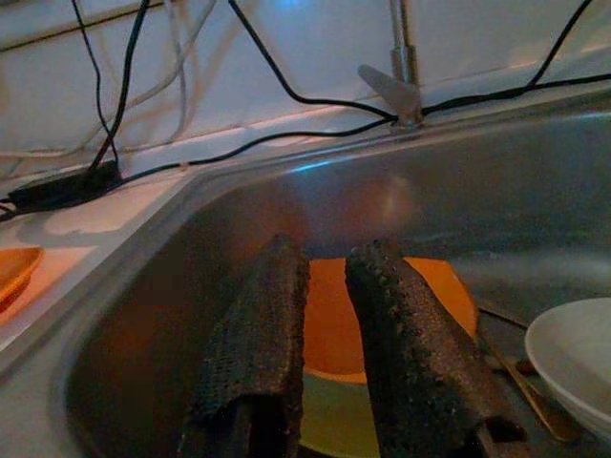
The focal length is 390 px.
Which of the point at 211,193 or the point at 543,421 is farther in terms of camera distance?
the point at 211,193

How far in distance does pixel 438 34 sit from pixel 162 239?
389 mm

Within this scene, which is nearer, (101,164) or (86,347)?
(86,347)

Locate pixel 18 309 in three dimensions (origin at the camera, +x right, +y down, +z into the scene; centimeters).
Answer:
(-19.6, 5.9, 25.9)

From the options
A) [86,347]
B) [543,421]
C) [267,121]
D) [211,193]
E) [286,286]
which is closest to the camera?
[286,286]

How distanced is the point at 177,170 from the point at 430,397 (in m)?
0.512

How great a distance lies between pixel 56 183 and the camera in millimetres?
519

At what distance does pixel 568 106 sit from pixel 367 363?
0.428 meters

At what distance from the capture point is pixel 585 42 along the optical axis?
443 millimetres

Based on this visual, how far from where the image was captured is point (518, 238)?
42.9 cm

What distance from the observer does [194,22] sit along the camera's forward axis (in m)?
0.457

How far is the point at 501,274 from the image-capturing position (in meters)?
0.431

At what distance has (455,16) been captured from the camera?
44.3 centimetres

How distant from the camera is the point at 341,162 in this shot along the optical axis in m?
0.428

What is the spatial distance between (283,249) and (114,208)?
0.416 metres

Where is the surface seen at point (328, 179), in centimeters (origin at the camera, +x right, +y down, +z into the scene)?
(2.5, -4.9, 43.2)

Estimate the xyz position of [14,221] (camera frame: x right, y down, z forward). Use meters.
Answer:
(-0.382, -0.002, 0.497)

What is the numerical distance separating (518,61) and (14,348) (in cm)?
55.4

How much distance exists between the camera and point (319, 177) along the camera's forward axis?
43.3cm

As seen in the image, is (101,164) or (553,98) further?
(101,164)

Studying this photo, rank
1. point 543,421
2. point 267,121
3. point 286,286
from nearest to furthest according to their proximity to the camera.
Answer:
point 286,286, point 543,421, point 267,121

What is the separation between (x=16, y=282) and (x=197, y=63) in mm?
338

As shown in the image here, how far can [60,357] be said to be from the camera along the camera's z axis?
0.198m
